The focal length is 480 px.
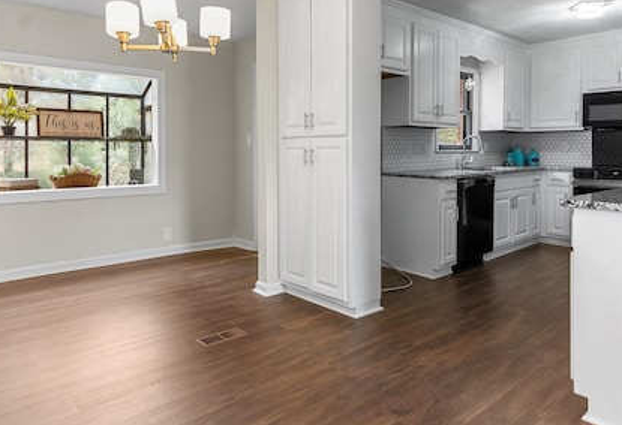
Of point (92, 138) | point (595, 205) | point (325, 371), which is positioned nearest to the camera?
point (595, 205)

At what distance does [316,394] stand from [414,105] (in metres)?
2.90

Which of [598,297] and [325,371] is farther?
[325,371]

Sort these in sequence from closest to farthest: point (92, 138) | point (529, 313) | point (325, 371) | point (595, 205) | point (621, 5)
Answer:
point (595, 205) → point (325, 371) → point (529, 313) → point (621, 5) → point (92, 138)

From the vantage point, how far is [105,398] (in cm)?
227

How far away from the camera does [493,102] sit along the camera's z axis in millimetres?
5546

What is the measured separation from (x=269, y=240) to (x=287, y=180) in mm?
517

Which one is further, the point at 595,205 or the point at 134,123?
the point at 134,123

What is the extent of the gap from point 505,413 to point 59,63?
4408 millimetres

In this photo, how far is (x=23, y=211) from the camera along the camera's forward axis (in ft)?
13.9

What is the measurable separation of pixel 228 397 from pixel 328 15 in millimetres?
2445

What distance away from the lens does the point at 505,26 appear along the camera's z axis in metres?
4.84

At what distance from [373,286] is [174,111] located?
301cm

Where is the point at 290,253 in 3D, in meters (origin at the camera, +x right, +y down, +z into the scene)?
(-0.16, 0.31, 3.77)

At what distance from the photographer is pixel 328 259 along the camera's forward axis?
3.41 metres

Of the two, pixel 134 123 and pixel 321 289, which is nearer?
pixel 321 289

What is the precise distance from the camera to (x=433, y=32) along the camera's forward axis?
4414 millimetres

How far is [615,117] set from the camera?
198 inches

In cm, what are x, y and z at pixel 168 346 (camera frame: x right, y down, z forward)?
(-82, 76, 284)

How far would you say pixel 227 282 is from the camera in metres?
4.21

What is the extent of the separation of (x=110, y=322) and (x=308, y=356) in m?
1.42

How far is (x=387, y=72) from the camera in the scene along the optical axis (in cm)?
406

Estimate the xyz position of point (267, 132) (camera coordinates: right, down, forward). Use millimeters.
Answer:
(-348, -652, 3785)
